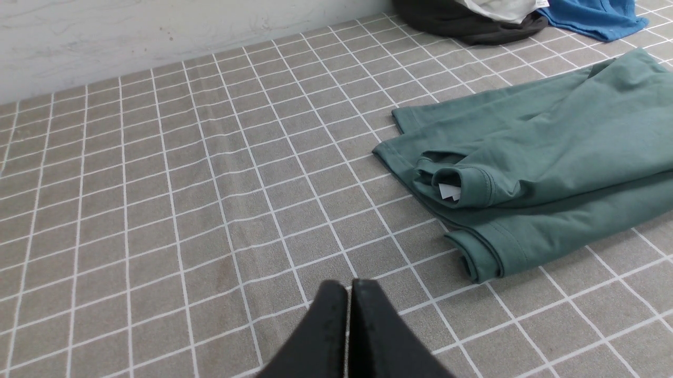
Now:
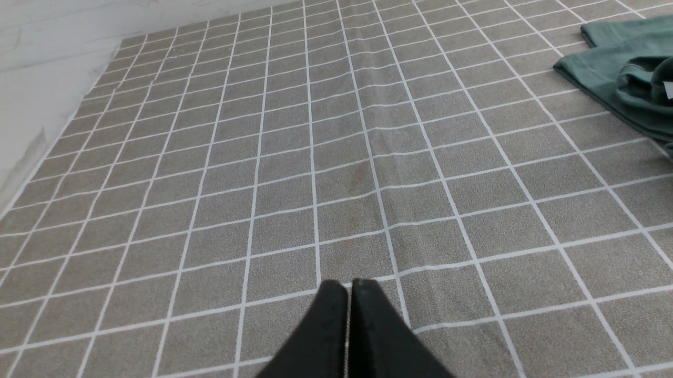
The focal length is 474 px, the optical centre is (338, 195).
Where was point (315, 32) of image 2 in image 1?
[167, 109]
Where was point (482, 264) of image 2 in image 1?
hidden
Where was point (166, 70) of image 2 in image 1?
[13, 157]
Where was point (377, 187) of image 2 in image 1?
[240, 282]
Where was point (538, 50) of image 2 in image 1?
[360, 133]
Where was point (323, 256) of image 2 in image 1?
[199, 358]
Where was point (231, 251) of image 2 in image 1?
[113, 363]
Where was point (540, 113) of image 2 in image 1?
[363, 198]
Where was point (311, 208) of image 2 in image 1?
[184, 309]
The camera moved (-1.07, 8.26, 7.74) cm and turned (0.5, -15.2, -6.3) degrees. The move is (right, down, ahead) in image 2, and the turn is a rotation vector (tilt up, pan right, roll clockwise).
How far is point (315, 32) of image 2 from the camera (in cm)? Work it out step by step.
Same point in image 1: (167, 109)
Lens distortion: small
Without the rotation = (167, 109) rotated by (-0.5, 15.2, 6.3) degrees = (309, 107)
Disparity in y = 107 - 32 = 75 px
Pixels from centre = 107 - 195 = -88 px
Depth = (focal length · move down - pixels from centre · move ahead) / disparity = (474 · 8.26 - (-88) · 7.74) / 75 = (3915.24 - (-681.12)) / 75 = 4596.36 / 75 = 61.3 cm
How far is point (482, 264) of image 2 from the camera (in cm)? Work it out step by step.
Same point in image 1: hidden, so can't triangulate
Depth ≈ 27.8 cm
